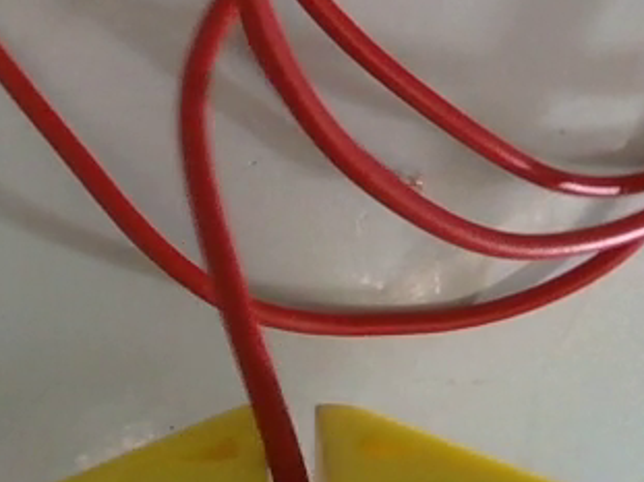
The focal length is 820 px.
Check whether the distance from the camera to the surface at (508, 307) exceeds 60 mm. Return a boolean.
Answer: True
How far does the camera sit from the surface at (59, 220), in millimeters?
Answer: 108 mm.
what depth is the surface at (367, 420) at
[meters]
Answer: 0.088 m.
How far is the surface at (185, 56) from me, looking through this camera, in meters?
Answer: 0.105 m.
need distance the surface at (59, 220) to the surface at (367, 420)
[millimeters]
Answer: 50 mm.
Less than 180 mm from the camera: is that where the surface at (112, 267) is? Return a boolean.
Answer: True
